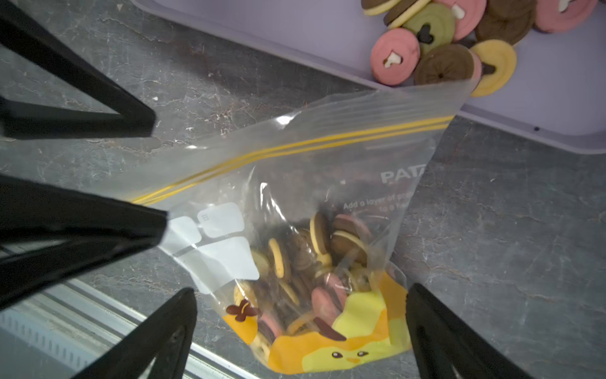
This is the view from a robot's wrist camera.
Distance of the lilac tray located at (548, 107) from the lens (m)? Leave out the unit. 0.145
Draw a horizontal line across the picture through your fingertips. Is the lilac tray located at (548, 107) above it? yes
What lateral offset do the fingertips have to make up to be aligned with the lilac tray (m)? right: 0.171
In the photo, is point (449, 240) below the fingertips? no
